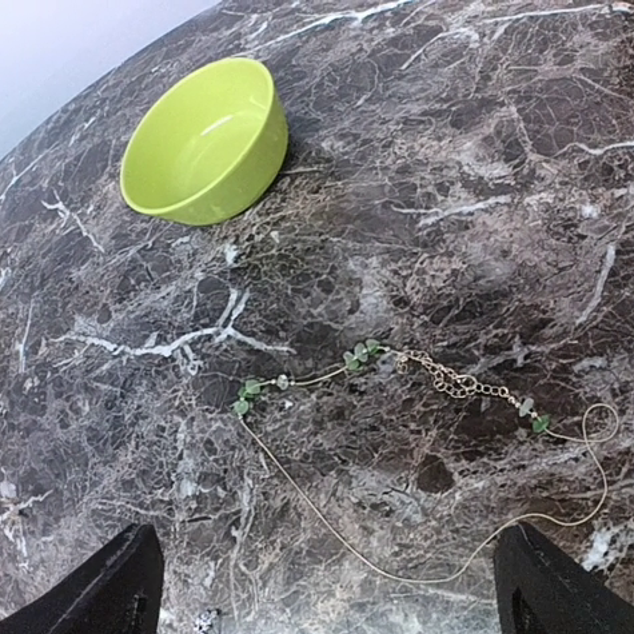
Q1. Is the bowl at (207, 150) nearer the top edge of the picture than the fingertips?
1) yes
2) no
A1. 1

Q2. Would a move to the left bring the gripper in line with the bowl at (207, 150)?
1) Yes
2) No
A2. 1

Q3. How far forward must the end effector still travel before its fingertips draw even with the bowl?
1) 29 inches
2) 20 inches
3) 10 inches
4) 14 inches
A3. 3

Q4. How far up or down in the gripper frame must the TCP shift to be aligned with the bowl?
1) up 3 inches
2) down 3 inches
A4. 1

